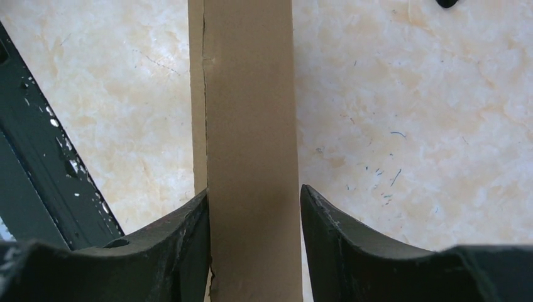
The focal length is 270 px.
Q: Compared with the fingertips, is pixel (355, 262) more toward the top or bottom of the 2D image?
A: Bottom
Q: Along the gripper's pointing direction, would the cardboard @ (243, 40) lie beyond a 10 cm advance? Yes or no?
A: No
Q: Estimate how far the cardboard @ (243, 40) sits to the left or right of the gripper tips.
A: 0.7 cm left
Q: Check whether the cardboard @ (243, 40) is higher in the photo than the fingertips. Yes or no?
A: Yes
